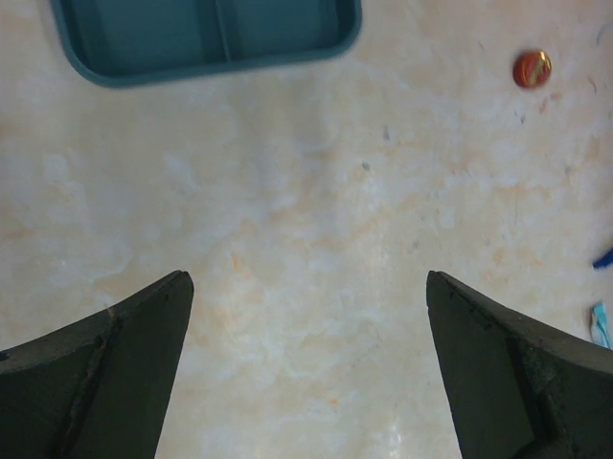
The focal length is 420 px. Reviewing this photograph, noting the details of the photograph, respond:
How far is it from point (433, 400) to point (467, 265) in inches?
4.30

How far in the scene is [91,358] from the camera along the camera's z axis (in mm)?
81

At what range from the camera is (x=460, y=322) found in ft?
0.380

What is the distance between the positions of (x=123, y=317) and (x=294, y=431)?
236 millimetres

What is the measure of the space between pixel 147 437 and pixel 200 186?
0.166 metres

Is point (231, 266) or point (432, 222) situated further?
point (432, 222)

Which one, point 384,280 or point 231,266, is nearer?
point 231,266

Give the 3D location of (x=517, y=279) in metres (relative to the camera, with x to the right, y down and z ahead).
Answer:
(0.164, 0.039, 0.320)

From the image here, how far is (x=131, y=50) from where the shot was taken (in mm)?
229

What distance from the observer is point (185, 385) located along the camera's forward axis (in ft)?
0.886

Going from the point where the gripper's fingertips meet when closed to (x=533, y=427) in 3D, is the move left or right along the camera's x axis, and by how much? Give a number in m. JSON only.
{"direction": "right", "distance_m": 0.043}

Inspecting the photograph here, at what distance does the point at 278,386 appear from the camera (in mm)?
286

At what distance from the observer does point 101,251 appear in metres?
0.244

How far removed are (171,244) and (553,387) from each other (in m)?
0.221

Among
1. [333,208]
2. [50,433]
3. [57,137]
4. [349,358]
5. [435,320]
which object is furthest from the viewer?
[349,358]

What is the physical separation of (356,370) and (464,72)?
8.75 inches

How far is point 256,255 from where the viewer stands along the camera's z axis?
26.7 cm

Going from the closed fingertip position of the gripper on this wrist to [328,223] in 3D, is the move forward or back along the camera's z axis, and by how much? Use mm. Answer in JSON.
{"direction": "forward", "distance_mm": 126}

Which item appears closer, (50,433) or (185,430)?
(50,433)

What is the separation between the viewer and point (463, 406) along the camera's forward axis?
0.372 feet

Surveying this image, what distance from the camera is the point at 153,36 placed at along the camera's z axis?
23.0 cm

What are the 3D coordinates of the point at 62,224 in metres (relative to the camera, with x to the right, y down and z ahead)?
(-0.140, -0.003, 0.236)

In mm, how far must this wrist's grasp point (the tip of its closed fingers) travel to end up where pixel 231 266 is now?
124

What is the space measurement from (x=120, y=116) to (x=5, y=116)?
58mm

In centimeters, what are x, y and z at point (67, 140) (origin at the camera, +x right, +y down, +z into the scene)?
(-13.4, -5.0, 23.0)

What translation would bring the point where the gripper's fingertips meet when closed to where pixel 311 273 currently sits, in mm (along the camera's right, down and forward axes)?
(3, 11, 129)

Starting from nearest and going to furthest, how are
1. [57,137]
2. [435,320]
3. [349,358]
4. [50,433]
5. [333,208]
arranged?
1. [50,433]
2. [435,320]
3. [57,137]
4. [333,208]
5. [349,358]
